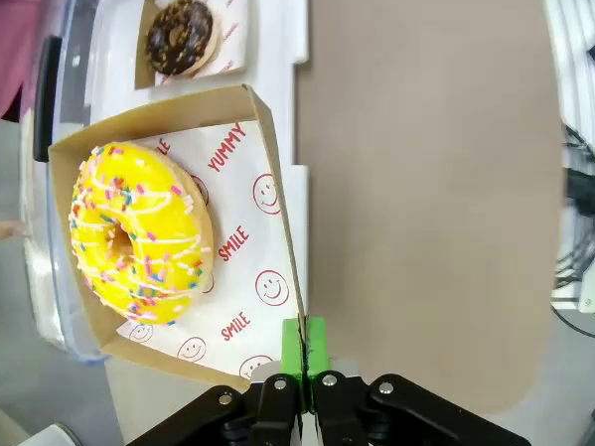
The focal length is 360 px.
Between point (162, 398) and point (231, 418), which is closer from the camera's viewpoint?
point (231, 418)

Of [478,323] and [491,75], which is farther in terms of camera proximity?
[478,323]

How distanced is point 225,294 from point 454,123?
0.837 feet

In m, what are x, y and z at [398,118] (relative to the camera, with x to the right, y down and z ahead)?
(0.095, -0.098, 0.318)

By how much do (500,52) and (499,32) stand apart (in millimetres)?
22

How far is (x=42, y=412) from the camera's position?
6.999 ft

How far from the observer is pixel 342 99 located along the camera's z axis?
0.331m

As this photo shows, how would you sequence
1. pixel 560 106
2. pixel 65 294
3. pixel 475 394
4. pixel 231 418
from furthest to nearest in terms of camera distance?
pixel 475 394 → pixel 560 106 → pixel 65 294 → pixel 231 418

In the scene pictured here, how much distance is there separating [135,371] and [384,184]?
183.7 centimetres

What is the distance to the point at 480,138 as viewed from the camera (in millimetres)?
297

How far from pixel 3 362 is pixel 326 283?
3.539 m

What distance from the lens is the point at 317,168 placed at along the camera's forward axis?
1.136 feet

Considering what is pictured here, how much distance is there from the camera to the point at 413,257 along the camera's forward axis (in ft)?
1.075

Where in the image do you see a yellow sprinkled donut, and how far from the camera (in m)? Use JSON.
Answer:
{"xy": [141, 232], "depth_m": 0.146}

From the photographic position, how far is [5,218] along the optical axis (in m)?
2.028

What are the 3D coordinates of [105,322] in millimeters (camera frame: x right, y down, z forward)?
(-125, 64, 205)

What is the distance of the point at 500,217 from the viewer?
0.299 m

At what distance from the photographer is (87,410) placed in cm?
188.2

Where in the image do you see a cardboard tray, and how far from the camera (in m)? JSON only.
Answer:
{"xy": [245, 286], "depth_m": 0.175}
